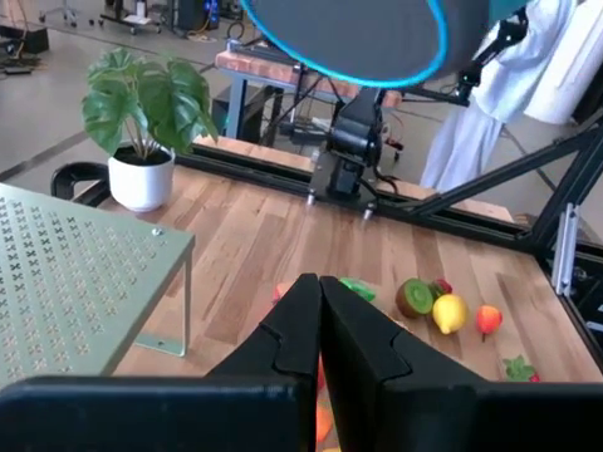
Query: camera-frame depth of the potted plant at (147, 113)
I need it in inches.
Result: 19.1
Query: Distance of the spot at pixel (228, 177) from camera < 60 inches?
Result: yes
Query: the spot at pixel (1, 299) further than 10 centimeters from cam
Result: yes
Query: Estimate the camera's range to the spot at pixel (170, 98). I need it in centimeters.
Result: 50.5
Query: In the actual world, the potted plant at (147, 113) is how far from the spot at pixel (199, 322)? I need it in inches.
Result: 10.2
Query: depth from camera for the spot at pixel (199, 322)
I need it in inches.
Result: 18.3
